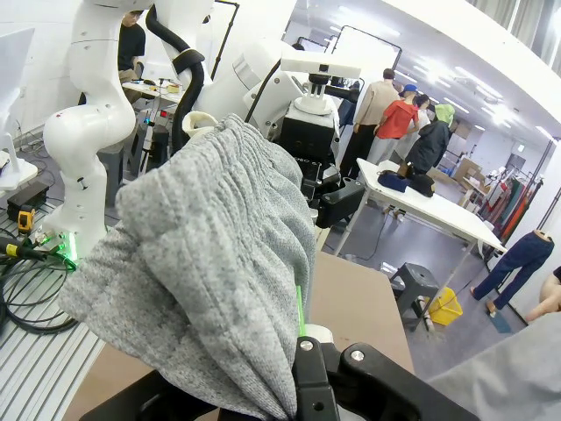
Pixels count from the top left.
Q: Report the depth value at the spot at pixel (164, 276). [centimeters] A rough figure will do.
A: Depth: 7 centimeters.
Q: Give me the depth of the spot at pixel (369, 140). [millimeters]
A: 3907 millimeters or so.
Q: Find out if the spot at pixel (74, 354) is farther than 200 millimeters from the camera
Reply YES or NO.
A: YES.
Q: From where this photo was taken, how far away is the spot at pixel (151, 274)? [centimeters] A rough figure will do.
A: I'd estimate 8 centimeters.
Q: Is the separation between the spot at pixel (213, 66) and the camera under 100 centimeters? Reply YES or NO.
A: NO.
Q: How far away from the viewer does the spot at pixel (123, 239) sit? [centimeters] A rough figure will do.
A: Close to 8 centimeters.
